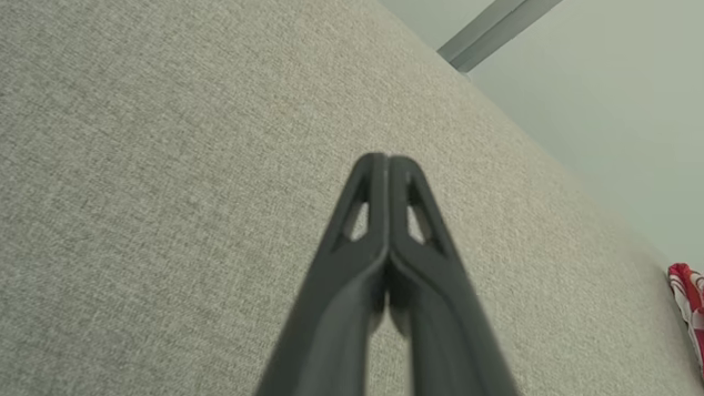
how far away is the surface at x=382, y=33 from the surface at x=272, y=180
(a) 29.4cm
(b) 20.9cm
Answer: b
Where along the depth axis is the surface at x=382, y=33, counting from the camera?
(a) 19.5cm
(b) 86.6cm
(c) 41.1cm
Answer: c
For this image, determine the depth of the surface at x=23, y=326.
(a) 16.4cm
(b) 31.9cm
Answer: a
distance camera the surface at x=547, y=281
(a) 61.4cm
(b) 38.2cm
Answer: b
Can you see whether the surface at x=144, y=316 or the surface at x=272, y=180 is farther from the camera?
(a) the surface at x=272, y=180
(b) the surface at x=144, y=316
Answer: a
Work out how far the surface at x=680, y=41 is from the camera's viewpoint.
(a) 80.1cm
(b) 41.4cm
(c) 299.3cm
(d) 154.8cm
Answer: a
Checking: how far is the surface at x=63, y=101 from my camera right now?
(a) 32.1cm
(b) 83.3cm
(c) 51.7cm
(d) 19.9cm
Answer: d
